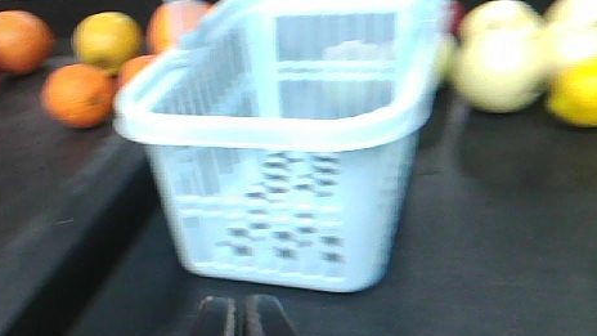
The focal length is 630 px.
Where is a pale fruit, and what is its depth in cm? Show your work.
Position in the image: (499, 67)
Endpoints: (498, 31), (498, 112)
Size in pixels = 112 - 31 = 81 px
True size ≈ 8.0 cm
Depth = focal length * true size / size in pixels = 630 * 8.0 / 81 = 62.2 cm
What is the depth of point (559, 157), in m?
0.576
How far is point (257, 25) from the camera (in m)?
0.614
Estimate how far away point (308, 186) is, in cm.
40.4
